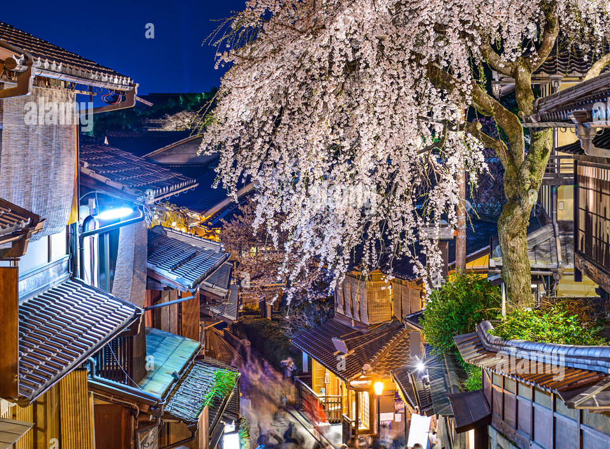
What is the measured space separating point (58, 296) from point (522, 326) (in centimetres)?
706

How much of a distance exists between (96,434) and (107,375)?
1267mm

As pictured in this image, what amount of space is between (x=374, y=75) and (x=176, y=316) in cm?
1188

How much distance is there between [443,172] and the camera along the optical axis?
31.0 feet

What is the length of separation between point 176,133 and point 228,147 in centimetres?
2628

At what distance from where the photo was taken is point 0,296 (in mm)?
7036

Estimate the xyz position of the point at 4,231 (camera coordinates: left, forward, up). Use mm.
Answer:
(2821, 6168, -66)

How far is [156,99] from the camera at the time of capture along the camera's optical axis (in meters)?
38.4

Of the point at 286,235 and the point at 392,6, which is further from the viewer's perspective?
the point at 286,235

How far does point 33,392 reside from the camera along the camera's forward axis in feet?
24.0

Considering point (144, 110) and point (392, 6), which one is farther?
point (144, 110)

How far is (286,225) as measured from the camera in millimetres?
9485

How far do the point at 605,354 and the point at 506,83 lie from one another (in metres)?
11.3

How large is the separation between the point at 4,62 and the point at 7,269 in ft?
7.12

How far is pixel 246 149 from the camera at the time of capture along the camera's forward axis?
9549 mm

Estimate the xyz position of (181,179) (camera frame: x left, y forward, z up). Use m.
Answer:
(3.29, 17.26, 1.21)

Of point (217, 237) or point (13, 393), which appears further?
point (217, 237)

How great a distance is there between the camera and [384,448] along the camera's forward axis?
1623 centimetres

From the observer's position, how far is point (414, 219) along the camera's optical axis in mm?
9808

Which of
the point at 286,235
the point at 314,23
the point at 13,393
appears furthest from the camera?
the point at 286,235

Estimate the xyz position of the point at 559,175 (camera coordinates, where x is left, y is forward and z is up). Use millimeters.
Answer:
(-6885, 16819, 1312)

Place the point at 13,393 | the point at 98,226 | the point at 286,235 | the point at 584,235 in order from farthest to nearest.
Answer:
1. the point at 286,235
2. the point at 584,235
3. the point at 98,226
4. the point at 13,393

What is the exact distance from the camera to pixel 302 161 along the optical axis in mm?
8982
